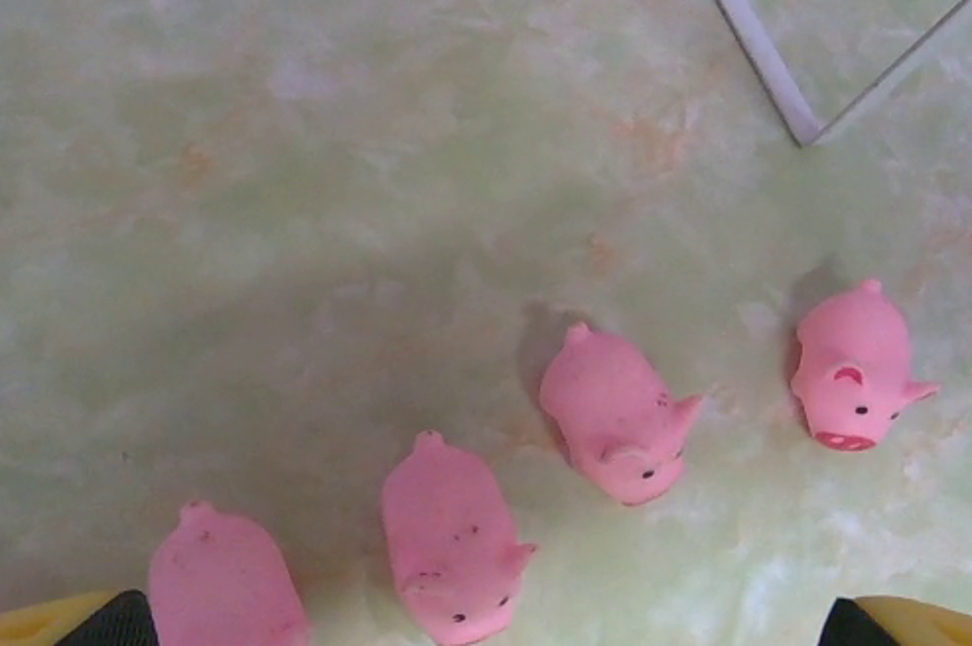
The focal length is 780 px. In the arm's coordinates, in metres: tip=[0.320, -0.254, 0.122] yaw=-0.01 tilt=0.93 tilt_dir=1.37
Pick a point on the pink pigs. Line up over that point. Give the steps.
Pink pigs: pixel (452, 550)
Where the gripper would land: (387, 622)
Error right in the image ≈ 0.011 m
Error up in the image ≈ 0.014 m
Image right, in the arm's axes = (cos(yaw), sin(yaw)) = (cos(-0.01), sin(-0.01)) = (1.000, -0.010)
Image up, in the arm's axes = (-sin(yaw), cos(yaw)) = (0.010, 1.000)
Move = error right * image right + error up * image up = 0.011 * (1.000, -0.010) + 0.014 * (0.010, 1.000) = (0.011, 0.014) m
Goal = tip + move = (0.320, -0.254) + (0.011, 0.014) = (0.331, -0.240) m
Distance to move = sqrt(0.011^2 + 0.014^2) = 0.018 m
Already lined up (within 0.02 m)? 0.018 < 0.02, so yes
